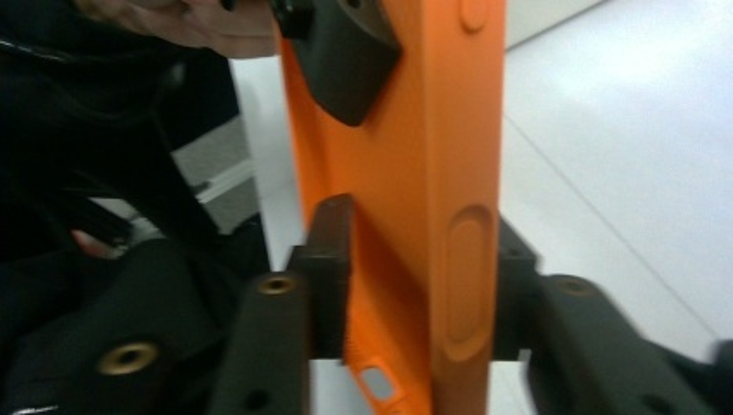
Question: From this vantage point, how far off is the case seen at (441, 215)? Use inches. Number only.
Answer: 2.5

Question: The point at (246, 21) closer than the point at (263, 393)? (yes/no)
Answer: No

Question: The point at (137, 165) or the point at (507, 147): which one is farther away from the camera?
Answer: point at (137, 165)

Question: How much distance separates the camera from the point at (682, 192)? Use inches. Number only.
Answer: 8.0

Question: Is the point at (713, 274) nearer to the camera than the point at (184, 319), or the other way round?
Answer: point at (713, 274)

